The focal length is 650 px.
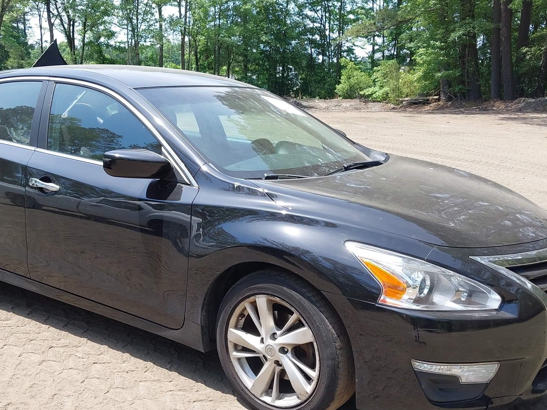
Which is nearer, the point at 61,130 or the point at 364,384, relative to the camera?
the point at 364,384

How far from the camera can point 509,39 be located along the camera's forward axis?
30061 millimetres

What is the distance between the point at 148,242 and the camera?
350 cm

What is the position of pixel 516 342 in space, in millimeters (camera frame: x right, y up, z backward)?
(1042, -592, -2804)

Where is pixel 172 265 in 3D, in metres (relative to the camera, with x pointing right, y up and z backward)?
(-0.54, -0.32, -3.43)

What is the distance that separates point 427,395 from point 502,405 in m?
0.36

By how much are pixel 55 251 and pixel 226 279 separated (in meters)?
1.27

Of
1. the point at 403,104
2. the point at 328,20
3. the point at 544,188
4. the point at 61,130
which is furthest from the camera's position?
the point at 328,20

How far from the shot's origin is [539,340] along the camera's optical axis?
9.44 feet

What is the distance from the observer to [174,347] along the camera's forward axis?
4102 mm

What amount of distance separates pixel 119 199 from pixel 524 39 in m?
32.8

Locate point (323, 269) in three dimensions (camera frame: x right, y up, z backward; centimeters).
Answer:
(22, -29, -291)

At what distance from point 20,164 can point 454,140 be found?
45.9 ft

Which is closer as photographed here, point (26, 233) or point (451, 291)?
point (451, 291)

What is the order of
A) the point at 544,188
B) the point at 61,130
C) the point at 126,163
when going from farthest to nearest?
the point at 544,188 → the point at 61,130 → the point at 126,163

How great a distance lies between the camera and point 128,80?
4041 mm

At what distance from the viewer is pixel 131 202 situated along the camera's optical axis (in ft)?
11.7

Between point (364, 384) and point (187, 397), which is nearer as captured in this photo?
point (364, 384)

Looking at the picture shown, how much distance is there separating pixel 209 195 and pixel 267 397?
1062 millimetres

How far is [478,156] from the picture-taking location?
1353cm

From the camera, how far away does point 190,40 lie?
57361mm

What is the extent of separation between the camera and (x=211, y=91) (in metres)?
4.28

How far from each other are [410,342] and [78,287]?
82.8 inches
